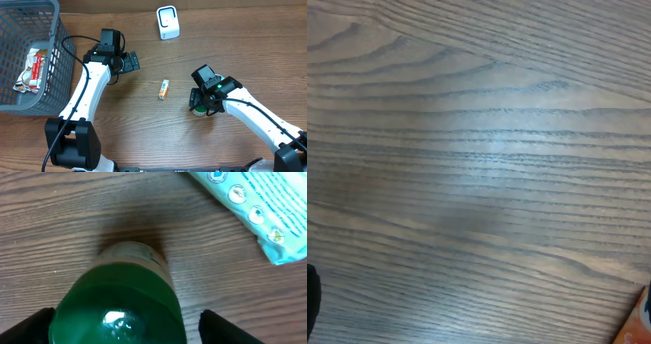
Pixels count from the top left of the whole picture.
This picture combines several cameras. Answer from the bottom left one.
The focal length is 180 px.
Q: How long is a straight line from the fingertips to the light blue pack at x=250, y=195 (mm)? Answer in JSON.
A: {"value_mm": 108}
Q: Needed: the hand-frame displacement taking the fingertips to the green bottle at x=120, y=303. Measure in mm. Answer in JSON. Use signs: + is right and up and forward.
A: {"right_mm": -3, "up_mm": 26, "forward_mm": -19}
